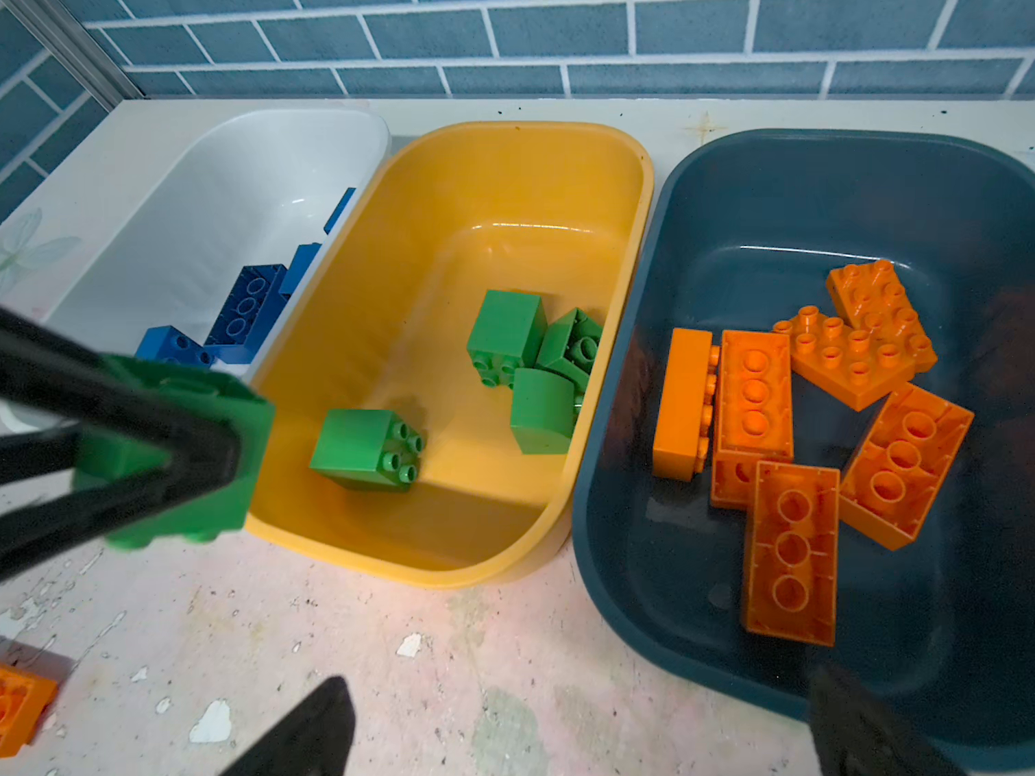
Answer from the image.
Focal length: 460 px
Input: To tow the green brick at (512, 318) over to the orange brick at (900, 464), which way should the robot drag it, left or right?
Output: right
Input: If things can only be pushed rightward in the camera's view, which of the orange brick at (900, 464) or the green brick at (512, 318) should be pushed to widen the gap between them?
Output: the orange brick
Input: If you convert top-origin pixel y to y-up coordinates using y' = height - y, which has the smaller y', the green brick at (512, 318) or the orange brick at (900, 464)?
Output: the orange brick
